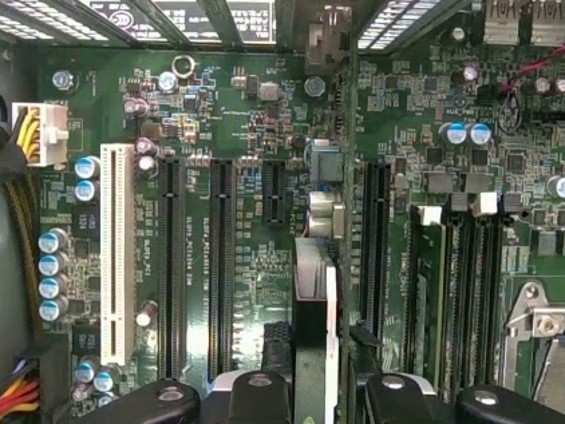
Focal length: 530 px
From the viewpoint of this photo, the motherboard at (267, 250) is 21.7 cm away.
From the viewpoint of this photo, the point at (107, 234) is 20.6 cm away.
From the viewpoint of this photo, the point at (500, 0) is 18.5 cm away.
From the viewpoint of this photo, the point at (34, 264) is 21.2 cm away.
